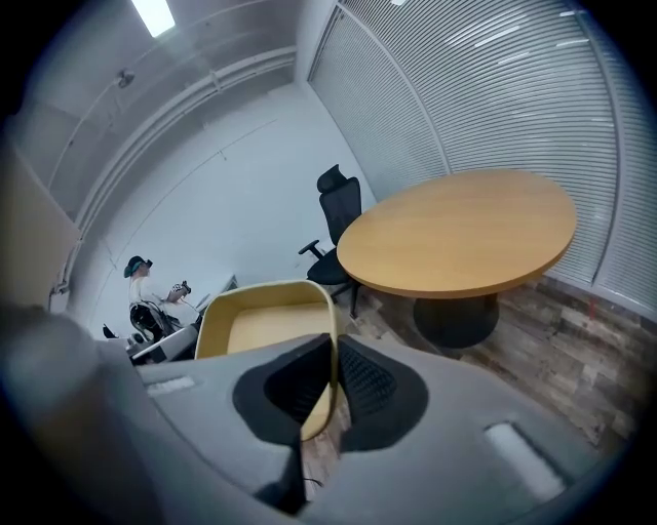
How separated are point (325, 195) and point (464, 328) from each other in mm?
1664

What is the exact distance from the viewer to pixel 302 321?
15.9cm

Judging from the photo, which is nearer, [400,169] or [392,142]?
[392,142]

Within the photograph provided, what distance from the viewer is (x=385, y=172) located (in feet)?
5.449

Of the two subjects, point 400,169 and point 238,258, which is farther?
point 238,258

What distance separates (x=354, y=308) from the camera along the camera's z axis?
1.429 meters

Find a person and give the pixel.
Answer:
(150,291)

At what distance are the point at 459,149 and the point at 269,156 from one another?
2117mm

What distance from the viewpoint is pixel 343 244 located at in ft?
2.545

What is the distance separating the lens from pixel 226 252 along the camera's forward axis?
1.956 metres

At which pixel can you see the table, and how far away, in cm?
[463,231], 38.4 cm

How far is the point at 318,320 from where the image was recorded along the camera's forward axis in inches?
6.11

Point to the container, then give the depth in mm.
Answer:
[270,322], 165 mm

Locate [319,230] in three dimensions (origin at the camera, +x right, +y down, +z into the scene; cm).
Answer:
(-15.8, -44.3, 224.1)

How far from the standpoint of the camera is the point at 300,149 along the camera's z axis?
185.5cm

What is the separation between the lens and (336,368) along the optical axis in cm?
9.8

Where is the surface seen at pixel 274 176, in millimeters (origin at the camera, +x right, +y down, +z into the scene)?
(-756, -1132, 1890)

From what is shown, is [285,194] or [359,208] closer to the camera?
[359,208]

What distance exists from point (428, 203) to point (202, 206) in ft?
8.229

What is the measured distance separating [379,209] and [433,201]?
0.366m
